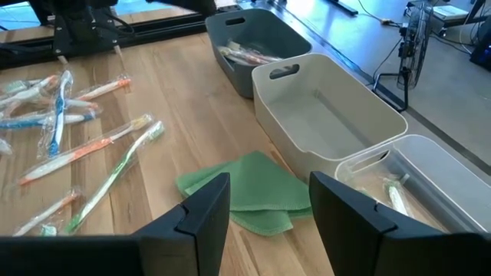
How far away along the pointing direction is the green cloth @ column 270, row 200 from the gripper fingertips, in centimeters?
about 15.1 centimeters
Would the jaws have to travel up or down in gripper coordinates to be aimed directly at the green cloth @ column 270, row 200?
down
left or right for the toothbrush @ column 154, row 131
left
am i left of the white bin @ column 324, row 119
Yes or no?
yes
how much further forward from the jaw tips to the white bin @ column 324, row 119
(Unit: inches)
about 11.9 inches
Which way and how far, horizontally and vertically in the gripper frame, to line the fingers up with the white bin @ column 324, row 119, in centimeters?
11.3 centimeters to the right and 6.1 centimeters down
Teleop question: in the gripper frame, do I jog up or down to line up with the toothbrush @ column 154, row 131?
down
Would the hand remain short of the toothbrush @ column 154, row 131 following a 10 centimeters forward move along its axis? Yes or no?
yes
